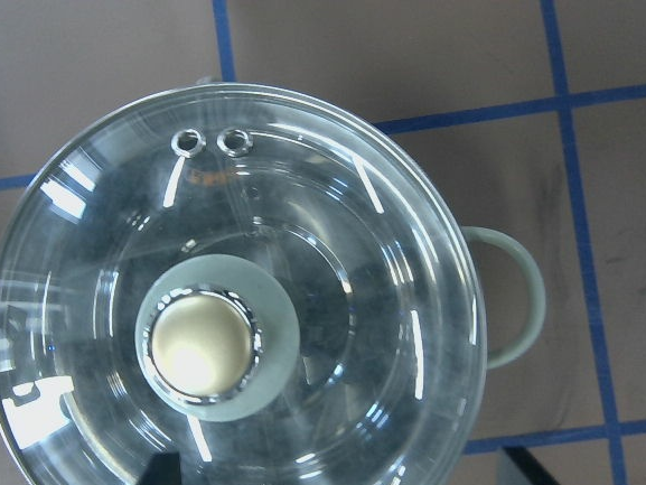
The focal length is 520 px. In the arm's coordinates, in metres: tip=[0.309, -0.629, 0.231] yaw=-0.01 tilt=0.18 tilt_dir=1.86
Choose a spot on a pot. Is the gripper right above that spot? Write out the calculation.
Pot: pixel (234, 285)
Going straight down, the gripper lands at: (331, 387)
Error right in the picture ≈ -0.039 m
Error up in the picture ≈ 0.057 m
Picture right, in the arm's axes = (cos(yaw), sin(yaw)) = (cos(-0.01), sin(-0.01)) = (1.000, -0.010)
Picture up, in the arm's axes = (-sin(yaw), cos(yaw)) = (0.010, 1.000)
Move = error right × picture right + error up × picture up = -0.039 × (1.000, -0.010) + 0.057 × (0.010, 1.000) = (-0.038, 0.057) m
New position = tip + move = (0.309, -0.629) + (-0.038, 0.057) = (0.271, -0.572) m
Distance to move = √((-0.038)² + 0.057²) = 0.069 m
Lined up (within 0.02 m)? 0.069 ≥ 0.02, so no
